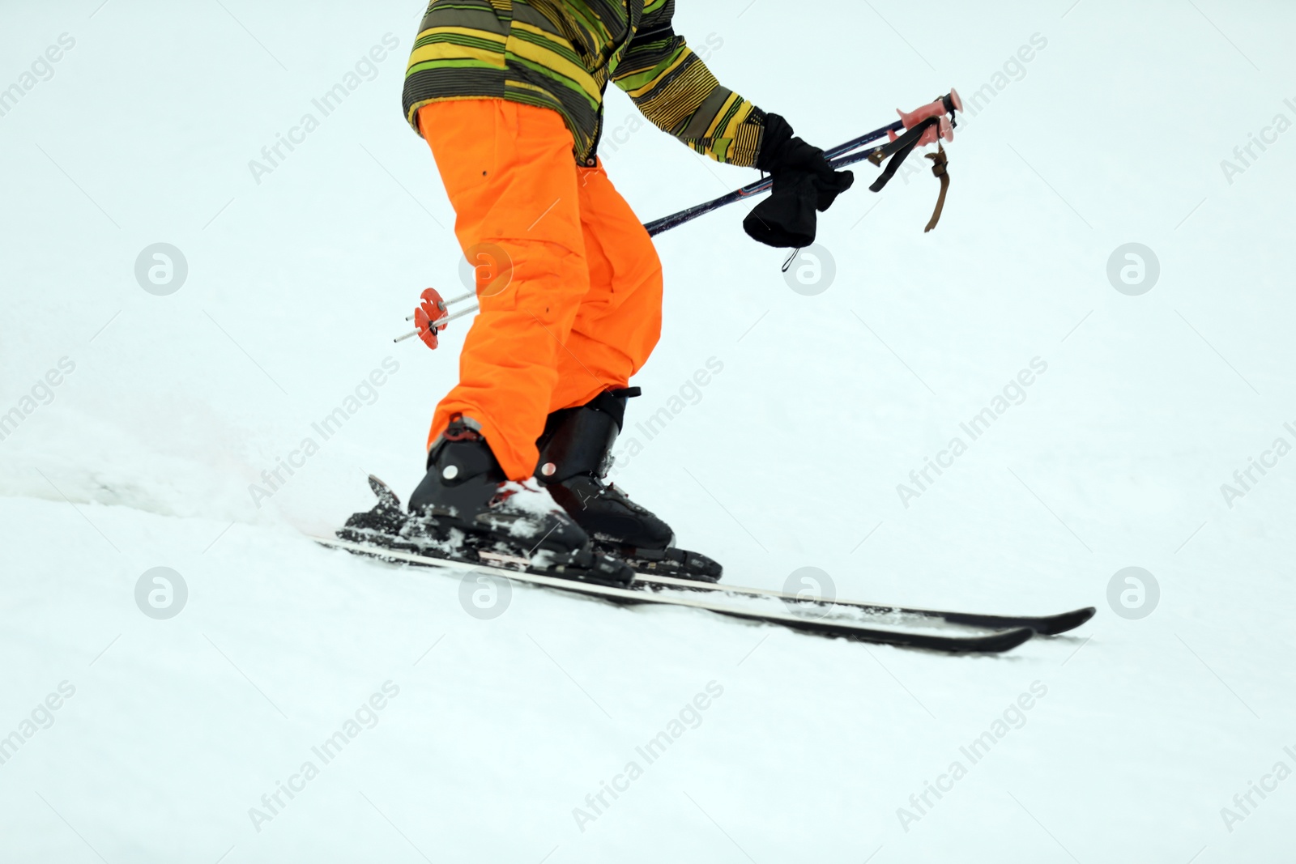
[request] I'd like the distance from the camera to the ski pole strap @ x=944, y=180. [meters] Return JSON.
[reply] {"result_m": 2.318}
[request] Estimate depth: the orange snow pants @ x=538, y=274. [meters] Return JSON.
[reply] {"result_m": 1.880}
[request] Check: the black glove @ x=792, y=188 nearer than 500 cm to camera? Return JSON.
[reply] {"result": true}
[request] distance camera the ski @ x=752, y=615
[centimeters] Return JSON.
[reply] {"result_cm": 178.9}
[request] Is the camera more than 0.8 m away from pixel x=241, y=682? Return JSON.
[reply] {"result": true}
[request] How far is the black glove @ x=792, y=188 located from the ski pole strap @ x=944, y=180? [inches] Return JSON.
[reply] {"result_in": 11.5}
